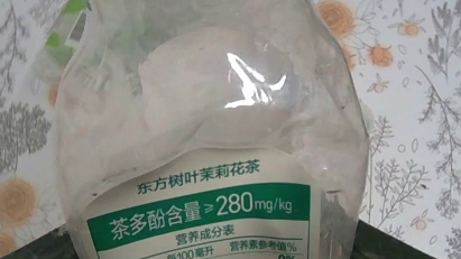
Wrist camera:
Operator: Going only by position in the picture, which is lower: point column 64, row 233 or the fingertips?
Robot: point column 64, row 233
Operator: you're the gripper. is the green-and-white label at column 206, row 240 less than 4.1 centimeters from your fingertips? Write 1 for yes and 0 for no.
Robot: 0
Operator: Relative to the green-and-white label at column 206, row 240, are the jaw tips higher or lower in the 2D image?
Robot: higher
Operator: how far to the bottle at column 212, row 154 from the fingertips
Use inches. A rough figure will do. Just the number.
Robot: 3
